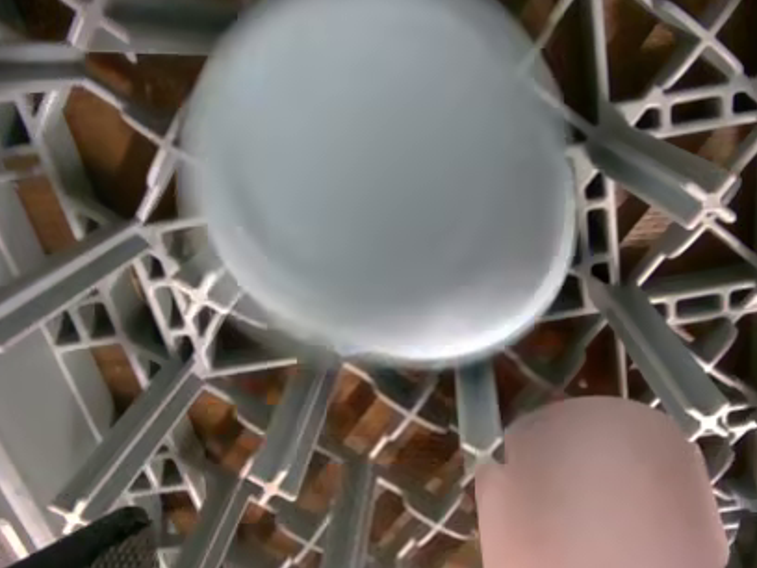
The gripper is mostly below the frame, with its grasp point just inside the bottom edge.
Straight-line range from the fingertips to the pink cup at column 603, row 528: 8.1 cm.
